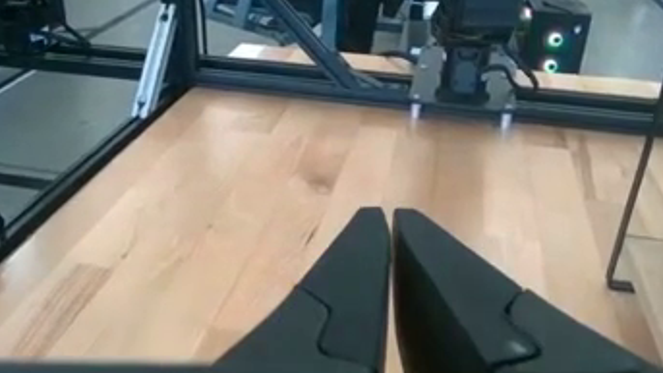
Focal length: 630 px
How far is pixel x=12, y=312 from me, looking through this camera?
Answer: ~0.450 meters.
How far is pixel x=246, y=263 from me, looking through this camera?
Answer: ~0.510 meters.
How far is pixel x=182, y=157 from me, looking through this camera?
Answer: ~0.656 meters.
